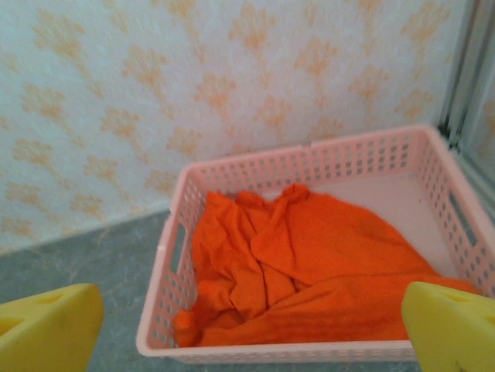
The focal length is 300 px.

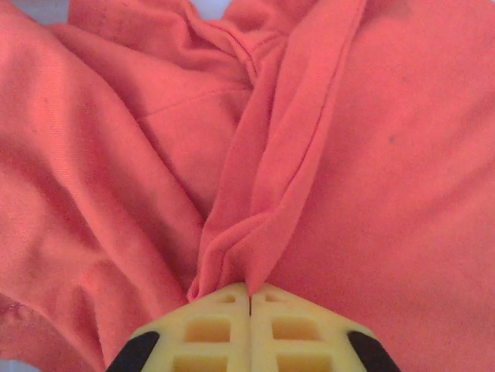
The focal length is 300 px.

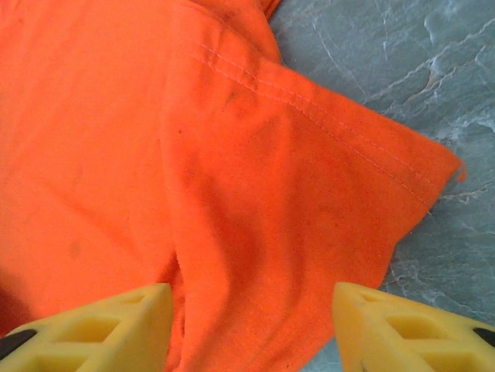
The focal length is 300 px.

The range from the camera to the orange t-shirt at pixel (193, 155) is 0.14 m.
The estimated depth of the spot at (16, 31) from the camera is 0.32 m.
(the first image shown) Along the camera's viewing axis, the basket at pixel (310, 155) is 0.41 m out.
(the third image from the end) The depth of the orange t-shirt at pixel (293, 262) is 0.36 m.
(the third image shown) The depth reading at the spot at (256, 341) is 0.14 m.
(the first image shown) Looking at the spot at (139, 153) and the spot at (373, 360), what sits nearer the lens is the spot at (373, 360).
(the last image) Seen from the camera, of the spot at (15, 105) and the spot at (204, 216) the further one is the spot at (15, 105).
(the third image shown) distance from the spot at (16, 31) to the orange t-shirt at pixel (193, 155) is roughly 0.32 m
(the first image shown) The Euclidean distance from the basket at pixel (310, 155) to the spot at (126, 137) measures 0.27 m.
